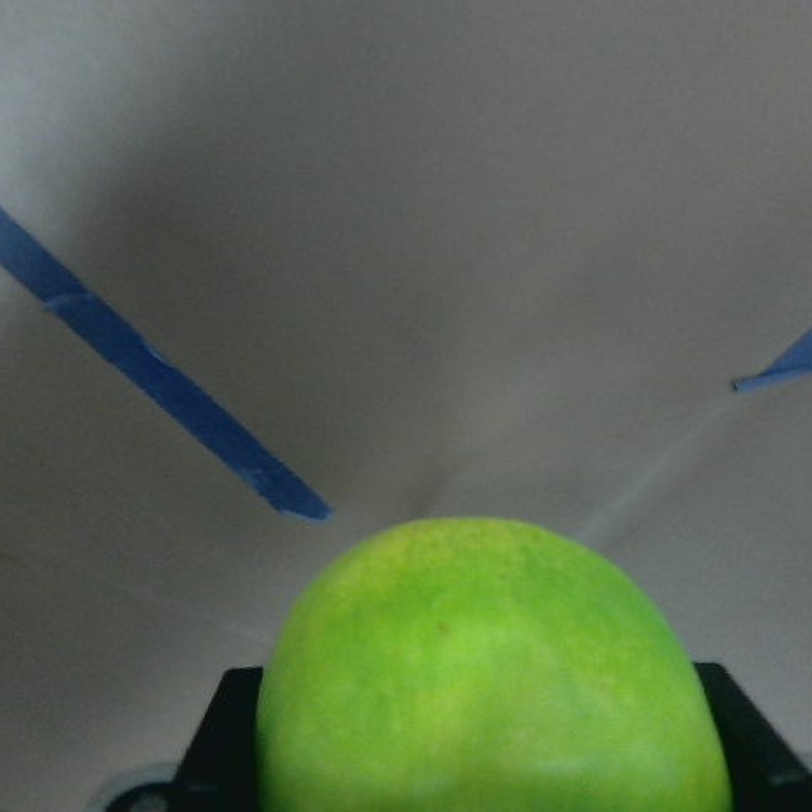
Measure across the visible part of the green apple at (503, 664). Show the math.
True span ≈ 8.0 cm
Edges: (266, 664), (691, 664)
Apparent span = 691 − 266 = 425 px
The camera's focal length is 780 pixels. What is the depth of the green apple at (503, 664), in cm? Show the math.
Depth = focal length × true span ÷ apparent span = 780 × 8.0 ÷ 425 = 14.7 cm
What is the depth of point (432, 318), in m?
0.191
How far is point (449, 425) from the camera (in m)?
0.197
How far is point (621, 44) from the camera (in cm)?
18.1
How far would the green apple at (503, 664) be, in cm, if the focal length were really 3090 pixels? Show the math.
Depth = focal length × true span ÷ apparent span = 3090 × 8.0 ÷ 425 = 58.2 cm
